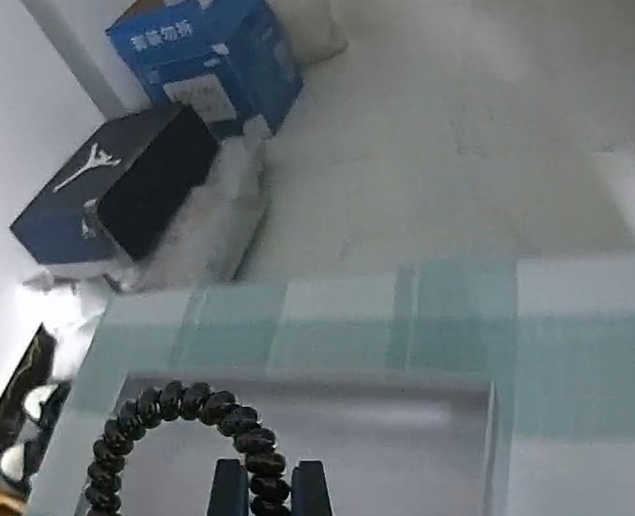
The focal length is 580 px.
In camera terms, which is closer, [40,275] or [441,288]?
[441,288]

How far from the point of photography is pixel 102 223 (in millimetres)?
877

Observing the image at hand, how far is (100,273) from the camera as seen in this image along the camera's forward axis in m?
0.98

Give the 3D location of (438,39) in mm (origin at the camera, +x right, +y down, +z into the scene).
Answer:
(315, -565, 1404)

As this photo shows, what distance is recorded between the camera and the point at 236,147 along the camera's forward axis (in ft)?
3.71

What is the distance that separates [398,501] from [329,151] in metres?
1.02

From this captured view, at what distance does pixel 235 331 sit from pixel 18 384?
81.5cm

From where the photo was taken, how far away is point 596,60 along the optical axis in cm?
114.2

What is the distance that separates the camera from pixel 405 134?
3.832 ft

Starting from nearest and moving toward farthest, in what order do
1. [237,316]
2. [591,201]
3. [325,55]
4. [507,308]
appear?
[507,308], [237,316], [591,201], [325,55]

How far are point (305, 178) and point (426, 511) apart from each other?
97.9 cm

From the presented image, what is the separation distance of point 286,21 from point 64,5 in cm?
53.9

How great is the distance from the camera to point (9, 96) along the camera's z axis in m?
0.99

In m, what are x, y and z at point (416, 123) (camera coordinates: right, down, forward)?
(0.208, -0.282, 1.182)

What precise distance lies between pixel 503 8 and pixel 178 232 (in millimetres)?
1077

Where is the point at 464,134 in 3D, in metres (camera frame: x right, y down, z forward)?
(0.291, -0.246, 1.107)

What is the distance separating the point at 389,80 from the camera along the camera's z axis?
133.1 cm

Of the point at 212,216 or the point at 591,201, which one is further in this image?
the point at 212,216

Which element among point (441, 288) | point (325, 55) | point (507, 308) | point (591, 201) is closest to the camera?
point (507, 308)

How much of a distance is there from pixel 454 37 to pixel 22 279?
1161 mm

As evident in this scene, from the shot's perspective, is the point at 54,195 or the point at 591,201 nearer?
the point at 591,201

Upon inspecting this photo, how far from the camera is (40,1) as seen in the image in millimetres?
1076

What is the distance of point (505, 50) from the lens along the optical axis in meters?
1.27
